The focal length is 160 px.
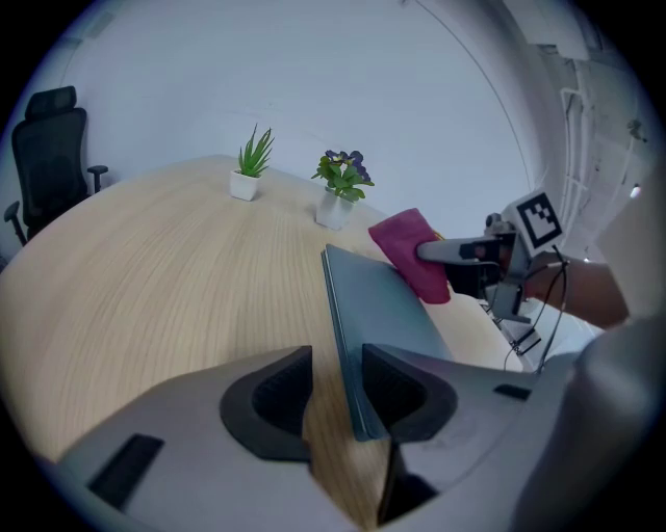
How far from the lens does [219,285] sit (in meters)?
0.12

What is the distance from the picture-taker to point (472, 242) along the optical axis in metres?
0.15

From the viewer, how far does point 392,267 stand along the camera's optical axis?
10.69 inches

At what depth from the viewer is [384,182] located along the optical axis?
2.840 ft

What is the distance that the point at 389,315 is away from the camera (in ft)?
0.55

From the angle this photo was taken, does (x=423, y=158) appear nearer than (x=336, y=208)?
No

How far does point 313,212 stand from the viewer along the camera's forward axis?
0.37 metres

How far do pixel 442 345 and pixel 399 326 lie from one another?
0.248ft

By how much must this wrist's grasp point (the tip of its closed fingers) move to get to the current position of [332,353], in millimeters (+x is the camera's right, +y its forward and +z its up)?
(-9, 10, -20)

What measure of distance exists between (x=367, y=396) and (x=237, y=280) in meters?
0.14

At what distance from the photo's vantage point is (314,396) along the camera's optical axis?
3.46 inches

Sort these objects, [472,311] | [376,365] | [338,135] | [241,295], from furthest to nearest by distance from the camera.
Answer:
[338,135]
[472,311]
[241,295]
[376,365]

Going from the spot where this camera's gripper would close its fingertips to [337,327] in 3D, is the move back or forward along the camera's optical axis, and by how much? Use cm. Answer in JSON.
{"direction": "forward", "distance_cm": 2.6}

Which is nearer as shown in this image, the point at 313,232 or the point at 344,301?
the point at 344,301

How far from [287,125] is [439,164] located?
0.97 m

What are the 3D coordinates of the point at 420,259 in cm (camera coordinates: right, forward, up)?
(12.5, 20.7, 0.9)

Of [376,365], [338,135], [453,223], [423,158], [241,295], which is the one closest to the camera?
[376,365]

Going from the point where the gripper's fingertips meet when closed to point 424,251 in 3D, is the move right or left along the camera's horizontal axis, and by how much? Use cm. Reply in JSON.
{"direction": "right", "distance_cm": 11.7}

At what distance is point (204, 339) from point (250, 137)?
900 millimetres

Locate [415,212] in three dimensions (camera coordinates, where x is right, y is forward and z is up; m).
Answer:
(0.118, 0.204, 0.076)

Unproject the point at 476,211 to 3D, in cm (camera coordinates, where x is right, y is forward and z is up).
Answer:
(135.7, 114.1, 51.4)

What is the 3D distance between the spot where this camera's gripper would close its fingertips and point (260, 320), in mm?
67

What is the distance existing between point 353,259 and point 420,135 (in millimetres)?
1033

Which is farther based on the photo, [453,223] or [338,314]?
[453,223]

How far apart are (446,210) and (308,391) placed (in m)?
1.46

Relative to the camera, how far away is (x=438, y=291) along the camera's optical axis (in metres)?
0.20

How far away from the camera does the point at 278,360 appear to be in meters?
0.07
